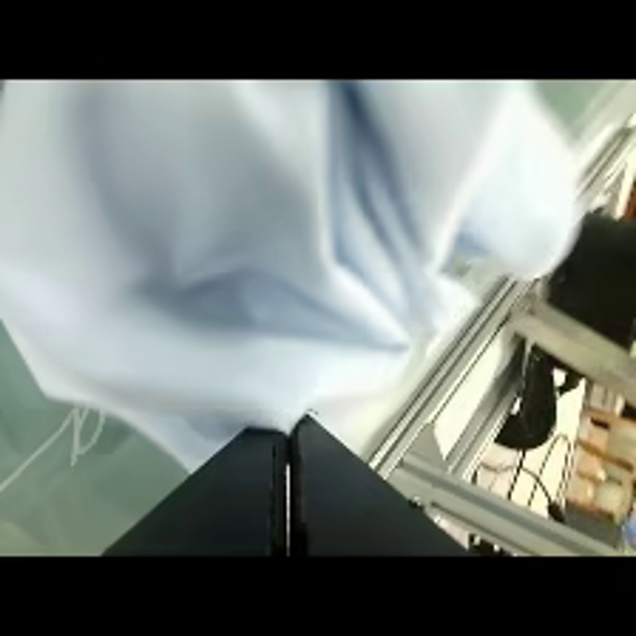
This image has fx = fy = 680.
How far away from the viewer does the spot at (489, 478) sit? 68.4 centimeters
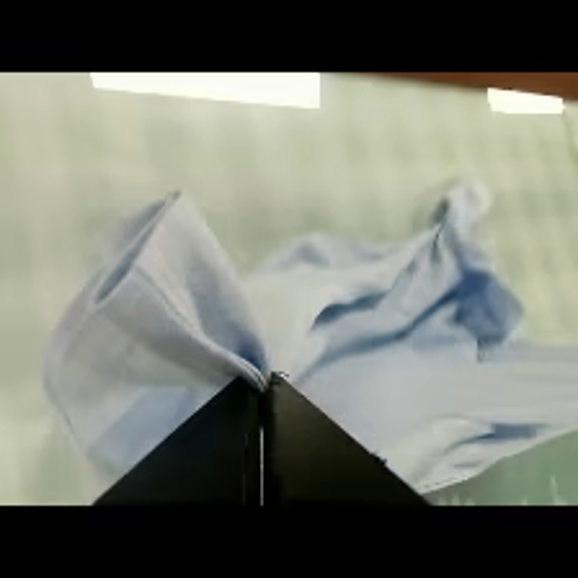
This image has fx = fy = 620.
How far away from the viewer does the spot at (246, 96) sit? 58.2 centimeters
